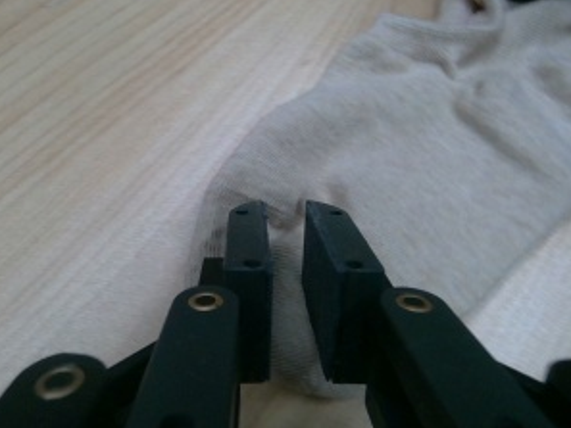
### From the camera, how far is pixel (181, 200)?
122 mm

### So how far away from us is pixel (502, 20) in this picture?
152 mm

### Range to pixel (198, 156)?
130 mm

